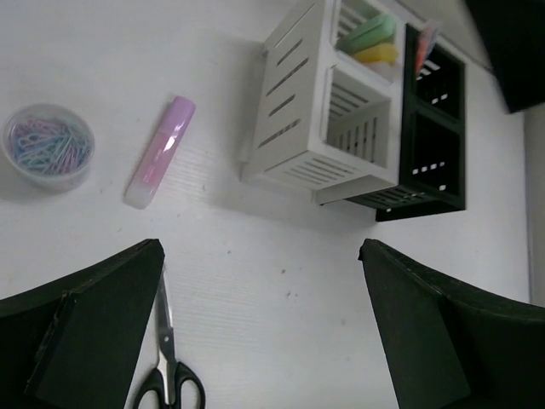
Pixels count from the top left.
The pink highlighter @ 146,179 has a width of 2 centimetres.
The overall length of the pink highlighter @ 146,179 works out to 12 centimetres.
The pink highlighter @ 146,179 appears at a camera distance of 31 centimetres.
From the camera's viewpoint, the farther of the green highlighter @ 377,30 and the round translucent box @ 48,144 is the green highlighter.
